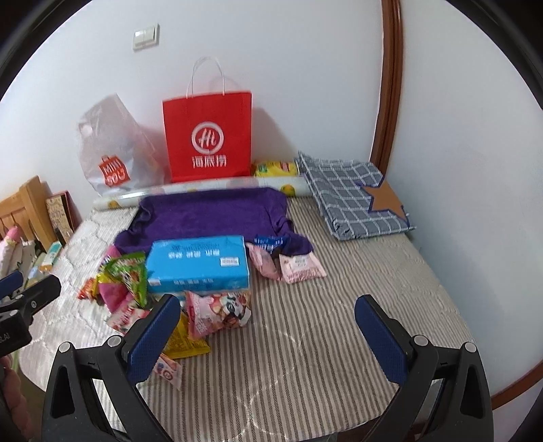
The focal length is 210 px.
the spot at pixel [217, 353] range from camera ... 23.7 centimeters
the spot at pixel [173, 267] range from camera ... 27.3 centimeters
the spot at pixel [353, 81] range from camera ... 50.7 centimeters
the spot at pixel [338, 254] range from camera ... 39.6 centimeters
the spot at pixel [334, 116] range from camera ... 59.0 centimeters
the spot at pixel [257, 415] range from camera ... 17.4 centimeters
